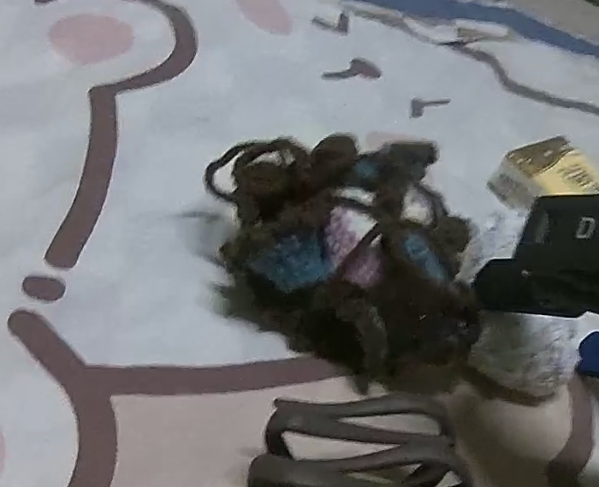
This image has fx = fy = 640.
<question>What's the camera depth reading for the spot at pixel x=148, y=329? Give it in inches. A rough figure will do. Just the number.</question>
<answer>8</answer>
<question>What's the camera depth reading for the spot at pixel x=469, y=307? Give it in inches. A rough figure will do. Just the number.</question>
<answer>8</answer>
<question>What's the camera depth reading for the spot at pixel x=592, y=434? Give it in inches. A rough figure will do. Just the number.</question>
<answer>9</answer>
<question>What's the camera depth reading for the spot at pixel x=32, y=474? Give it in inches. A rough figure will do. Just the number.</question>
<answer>6</answer>
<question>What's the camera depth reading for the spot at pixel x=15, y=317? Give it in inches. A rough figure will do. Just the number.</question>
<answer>8</answer>
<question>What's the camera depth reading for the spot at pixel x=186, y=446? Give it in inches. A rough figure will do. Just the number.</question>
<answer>7</answer>
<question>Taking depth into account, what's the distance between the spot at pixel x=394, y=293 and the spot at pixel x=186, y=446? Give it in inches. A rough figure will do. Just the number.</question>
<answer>3</answer>
